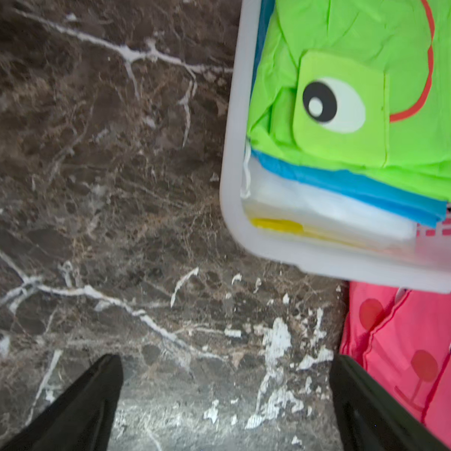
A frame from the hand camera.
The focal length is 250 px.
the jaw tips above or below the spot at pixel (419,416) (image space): above
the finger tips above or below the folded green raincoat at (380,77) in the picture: below
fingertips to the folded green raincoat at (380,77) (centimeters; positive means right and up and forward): 11.7, 9.4, 15.6
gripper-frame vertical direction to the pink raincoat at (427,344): down
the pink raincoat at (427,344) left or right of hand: right
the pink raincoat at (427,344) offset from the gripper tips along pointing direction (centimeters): 14.4
